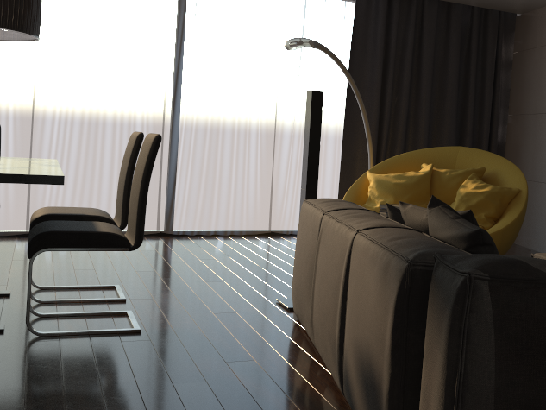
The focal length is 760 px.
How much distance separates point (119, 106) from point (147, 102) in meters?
0.26

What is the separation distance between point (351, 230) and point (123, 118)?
4544 millimetres

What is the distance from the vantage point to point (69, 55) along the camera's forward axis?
6822 mm

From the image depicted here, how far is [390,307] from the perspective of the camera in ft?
7.28

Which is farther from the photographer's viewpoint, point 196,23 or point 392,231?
point 196,23

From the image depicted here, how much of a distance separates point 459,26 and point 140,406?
238 inches

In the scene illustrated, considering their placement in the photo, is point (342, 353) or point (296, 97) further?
point (296, 97)

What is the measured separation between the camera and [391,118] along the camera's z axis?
774cm

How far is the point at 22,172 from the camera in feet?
11.7

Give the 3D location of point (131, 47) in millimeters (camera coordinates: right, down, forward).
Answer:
(-1255, -1421, 6981)

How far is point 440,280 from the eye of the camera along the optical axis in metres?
1.99

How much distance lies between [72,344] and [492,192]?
11.0ft

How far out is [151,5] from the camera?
7027 millimetres

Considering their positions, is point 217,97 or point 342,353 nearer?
point 342,353

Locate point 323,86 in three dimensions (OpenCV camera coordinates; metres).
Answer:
(0.52, -1.21, 7.72)

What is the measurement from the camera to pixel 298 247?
13.1 feet

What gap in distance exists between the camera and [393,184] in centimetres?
606

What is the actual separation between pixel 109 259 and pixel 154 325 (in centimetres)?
203

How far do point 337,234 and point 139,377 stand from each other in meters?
0.97

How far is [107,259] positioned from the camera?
5920 millimetres

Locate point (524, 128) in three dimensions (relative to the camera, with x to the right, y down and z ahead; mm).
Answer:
(2661, -805, 7751)

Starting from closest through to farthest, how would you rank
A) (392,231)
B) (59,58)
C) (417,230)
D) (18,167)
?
(392,231) → (417,230) → (18,167) → (59,58)

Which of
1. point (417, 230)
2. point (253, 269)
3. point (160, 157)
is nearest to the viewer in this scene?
point (417, 230)
